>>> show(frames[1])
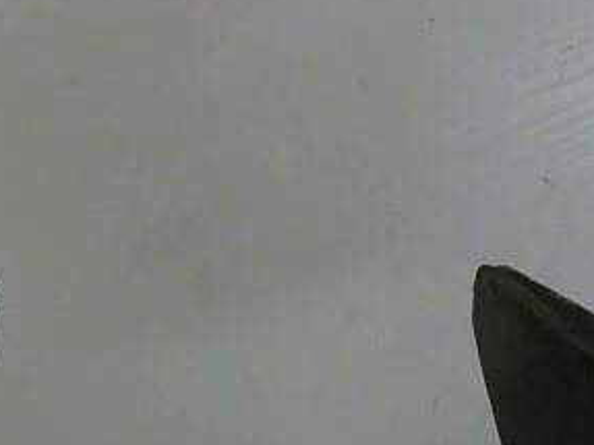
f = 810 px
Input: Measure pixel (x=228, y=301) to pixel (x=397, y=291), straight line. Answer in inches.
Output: 2.8
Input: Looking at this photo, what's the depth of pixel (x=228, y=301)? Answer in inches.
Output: 13.2
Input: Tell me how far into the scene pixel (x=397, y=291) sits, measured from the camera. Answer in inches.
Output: 12.4
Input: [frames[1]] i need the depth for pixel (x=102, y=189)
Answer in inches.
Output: 13.9
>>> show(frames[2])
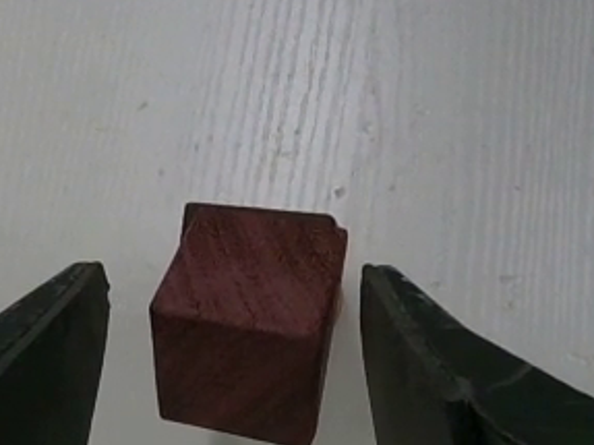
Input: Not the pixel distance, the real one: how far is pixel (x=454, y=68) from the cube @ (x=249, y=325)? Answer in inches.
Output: 4.9
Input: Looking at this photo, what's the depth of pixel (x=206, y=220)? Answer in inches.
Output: 6.0
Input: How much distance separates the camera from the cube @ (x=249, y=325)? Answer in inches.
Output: 5.3
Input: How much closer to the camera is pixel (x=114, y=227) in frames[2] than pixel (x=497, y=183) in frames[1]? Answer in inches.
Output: 2.9
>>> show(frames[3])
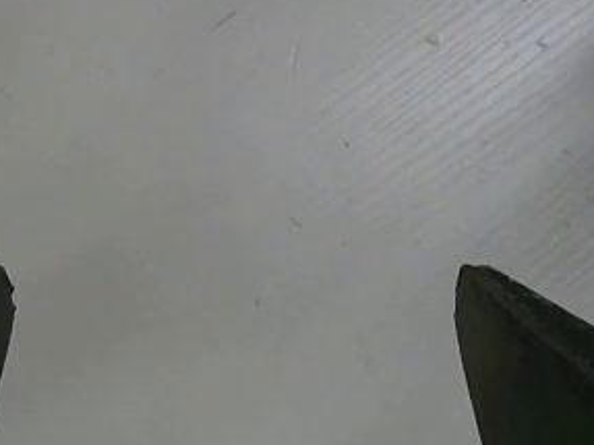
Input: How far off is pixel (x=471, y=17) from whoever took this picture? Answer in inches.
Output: 12.4
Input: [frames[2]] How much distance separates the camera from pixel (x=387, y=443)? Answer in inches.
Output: 4.9
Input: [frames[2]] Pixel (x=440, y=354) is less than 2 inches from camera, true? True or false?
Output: False
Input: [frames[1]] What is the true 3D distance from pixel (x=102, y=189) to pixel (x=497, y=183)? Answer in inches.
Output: 6.6
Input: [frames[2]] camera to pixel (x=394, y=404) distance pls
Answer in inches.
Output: 4.5
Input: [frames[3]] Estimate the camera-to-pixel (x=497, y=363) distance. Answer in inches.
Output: 5.0
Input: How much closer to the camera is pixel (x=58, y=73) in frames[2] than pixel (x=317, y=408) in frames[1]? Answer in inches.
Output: 3.1
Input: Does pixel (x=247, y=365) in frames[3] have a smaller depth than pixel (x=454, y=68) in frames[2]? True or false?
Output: False
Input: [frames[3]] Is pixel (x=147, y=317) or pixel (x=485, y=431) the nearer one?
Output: pixel (x=485, y=431)
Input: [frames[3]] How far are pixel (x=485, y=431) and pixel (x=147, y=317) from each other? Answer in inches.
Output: 7.9
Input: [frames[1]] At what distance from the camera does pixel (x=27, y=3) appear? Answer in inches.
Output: 14.6
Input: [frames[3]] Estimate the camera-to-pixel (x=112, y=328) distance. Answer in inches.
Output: 12.4
